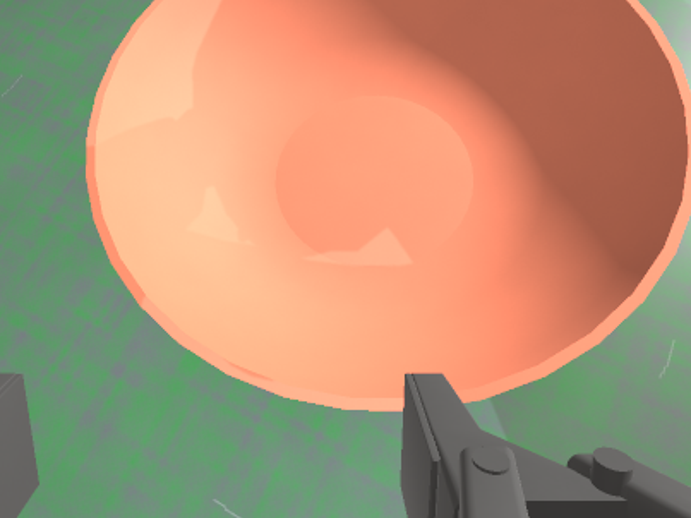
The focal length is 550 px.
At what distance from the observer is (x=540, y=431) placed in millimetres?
186

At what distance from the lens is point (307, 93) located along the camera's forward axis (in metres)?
0.23

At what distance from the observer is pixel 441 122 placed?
225 mm

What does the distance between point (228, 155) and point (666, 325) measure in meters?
0.17

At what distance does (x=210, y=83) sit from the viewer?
0.705ft

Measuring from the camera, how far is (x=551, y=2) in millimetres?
202

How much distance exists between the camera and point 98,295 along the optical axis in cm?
20.8

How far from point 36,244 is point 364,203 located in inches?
5.34

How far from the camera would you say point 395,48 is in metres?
0.23

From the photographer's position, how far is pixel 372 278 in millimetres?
201

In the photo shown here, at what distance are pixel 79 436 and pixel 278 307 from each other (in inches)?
3.30

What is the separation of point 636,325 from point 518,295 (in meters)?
0.05

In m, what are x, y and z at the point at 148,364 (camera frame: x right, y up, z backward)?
(-0.072, -0.038, -0.198)

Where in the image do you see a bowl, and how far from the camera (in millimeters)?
(391, 155), 220 millimeters

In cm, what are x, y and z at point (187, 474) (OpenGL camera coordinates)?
(-5.3, -7.1, -18.4)
